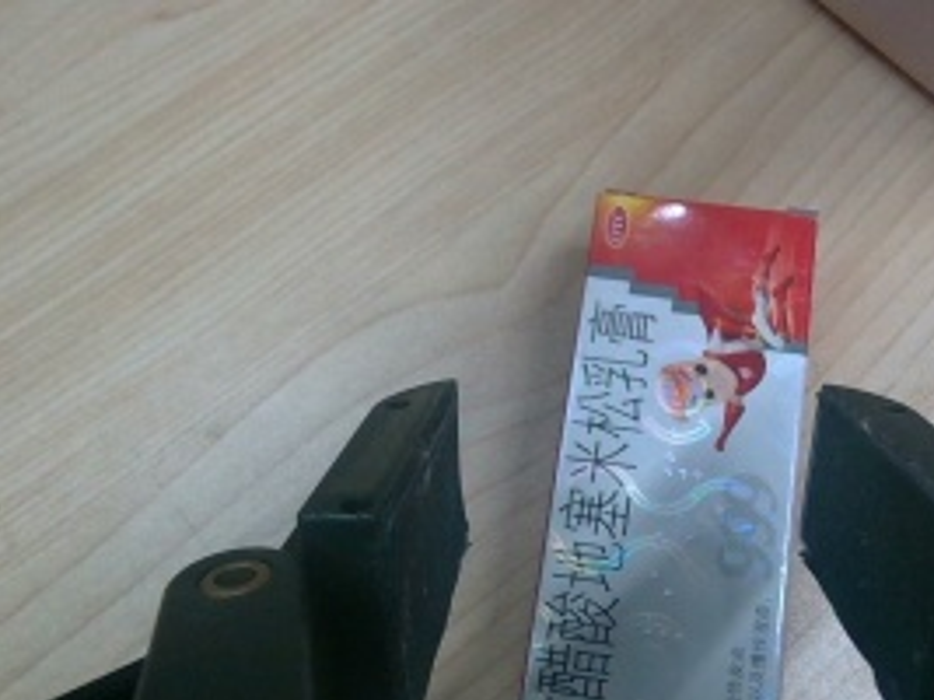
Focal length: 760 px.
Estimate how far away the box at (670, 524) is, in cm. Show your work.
Actual size ≈ 3.7 cm
Endpoints: (550, 513), (787, 535)
Size in pixels = √((787 - 550)² + (535 - 513)²) = 238 px
Depth = focal length · actual size / size in pixels = 760 · 3.7 / 238 = 11.8 cm
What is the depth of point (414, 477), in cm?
8.3
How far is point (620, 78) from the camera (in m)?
0.169
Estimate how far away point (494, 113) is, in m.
0.168
